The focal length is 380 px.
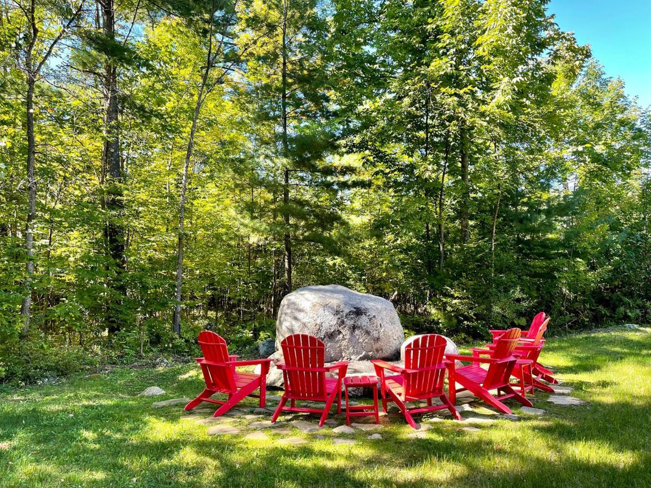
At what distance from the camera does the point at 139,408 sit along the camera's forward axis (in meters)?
4.38

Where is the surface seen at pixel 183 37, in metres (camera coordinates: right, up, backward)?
(-4.75, 6.89, -12.55)

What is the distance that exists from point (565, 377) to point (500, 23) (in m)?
7.72

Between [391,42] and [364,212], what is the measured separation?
4991 mm

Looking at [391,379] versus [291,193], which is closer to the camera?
[391,379]

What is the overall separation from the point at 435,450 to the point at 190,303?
26.1 feet

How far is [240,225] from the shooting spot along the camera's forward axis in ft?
30.5

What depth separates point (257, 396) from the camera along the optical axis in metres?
4.93

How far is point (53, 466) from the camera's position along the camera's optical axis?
2.75 meters

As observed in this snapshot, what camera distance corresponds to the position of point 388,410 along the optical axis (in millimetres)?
4312

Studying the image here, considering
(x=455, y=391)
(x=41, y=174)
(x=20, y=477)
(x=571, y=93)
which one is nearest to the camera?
(x=20, y=477)

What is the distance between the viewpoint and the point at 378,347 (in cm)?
607

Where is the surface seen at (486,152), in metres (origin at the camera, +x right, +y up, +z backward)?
(4.64, 2.65, -10.85)

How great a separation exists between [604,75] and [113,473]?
25713mm

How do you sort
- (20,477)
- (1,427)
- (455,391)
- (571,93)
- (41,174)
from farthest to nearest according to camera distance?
(571,93) → (41,174) → (455,391) → (1,427) → (20,477)

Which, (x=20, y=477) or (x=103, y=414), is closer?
(x=20, y=477)

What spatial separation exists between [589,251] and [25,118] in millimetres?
15518

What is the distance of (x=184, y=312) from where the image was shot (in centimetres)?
1148

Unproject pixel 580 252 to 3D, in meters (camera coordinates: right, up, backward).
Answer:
(8.31, -0.29, -12.23)

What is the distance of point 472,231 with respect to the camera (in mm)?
11500

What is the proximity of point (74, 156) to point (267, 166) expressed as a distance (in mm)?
4407

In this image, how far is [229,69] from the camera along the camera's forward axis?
10.6 metres

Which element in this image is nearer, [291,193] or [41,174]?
[41,174]
